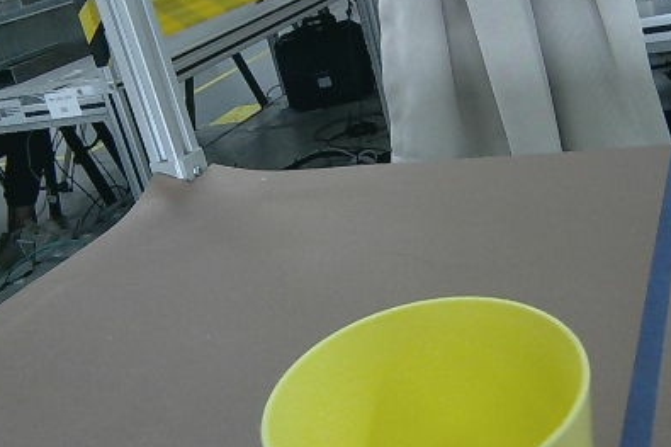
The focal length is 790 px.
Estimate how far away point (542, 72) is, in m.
1.03
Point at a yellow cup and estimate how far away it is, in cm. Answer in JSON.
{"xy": [435, 417], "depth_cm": 22.4}
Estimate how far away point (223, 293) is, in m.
0.45
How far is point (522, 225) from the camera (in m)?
0.45
